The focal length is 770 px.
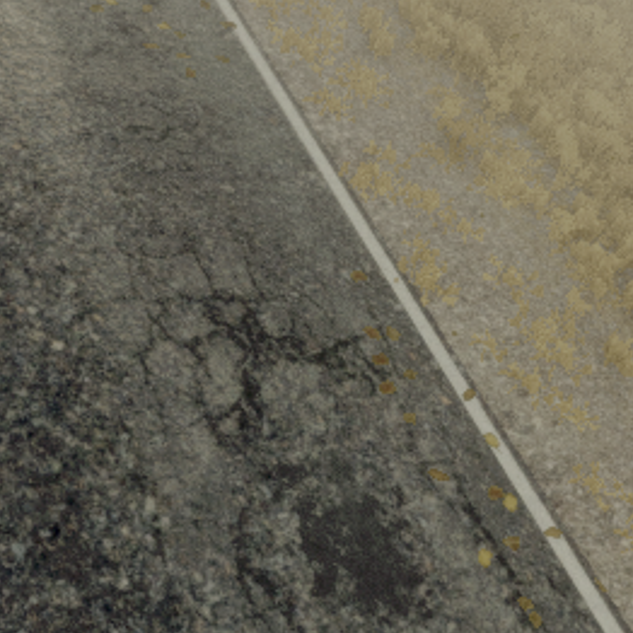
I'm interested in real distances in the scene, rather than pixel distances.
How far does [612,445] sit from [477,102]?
5449 mm

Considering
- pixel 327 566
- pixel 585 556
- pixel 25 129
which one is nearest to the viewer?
pixel 327 566

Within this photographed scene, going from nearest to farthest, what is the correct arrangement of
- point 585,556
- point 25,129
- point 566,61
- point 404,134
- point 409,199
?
point 585,556 → point 25,129 → point 409,199 → point 404,134 → point 566,61

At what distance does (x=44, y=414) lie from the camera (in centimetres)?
525

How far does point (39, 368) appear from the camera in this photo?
5.51 m

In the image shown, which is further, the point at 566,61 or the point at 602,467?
the point at 566,61

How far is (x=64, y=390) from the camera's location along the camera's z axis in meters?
5.43

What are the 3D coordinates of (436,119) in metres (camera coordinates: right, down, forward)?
(1.50, -2.34, 9.99)

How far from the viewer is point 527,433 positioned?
661cm

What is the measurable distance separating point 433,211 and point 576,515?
3.81m

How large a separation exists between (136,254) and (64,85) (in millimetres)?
2304

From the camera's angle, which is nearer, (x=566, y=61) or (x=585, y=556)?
(x=585, y=556)

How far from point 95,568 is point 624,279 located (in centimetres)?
668

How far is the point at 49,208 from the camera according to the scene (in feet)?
21.9

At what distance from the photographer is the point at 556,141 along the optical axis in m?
10.1

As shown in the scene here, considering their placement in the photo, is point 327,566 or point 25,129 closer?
point 327,566

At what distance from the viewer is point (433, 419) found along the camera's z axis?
6.25 metres

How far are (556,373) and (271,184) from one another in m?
3.30

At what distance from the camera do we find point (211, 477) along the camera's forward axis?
5.24 m

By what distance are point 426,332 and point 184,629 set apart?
357 centimetres

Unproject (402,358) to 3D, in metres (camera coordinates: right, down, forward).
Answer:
(0.75, 0.40, 6.65)

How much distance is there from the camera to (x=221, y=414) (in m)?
5.64

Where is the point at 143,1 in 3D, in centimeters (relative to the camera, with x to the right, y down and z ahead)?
(-191, -342, 950)
